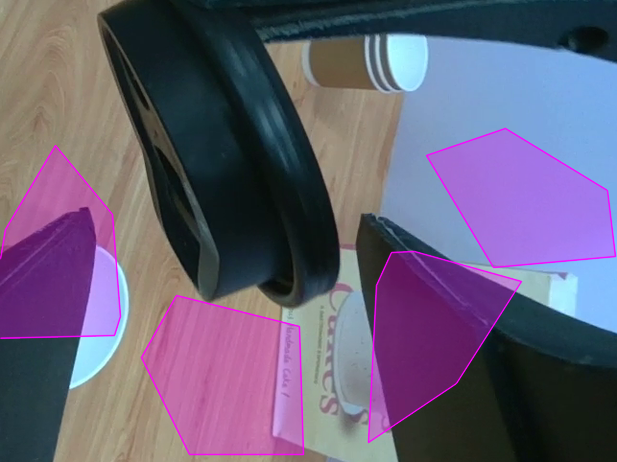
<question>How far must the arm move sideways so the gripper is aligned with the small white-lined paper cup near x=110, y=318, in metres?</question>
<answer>left by 0.074</answer>
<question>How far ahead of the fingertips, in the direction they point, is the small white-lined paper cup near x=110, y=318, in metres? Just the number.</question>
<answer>0.089</answer>
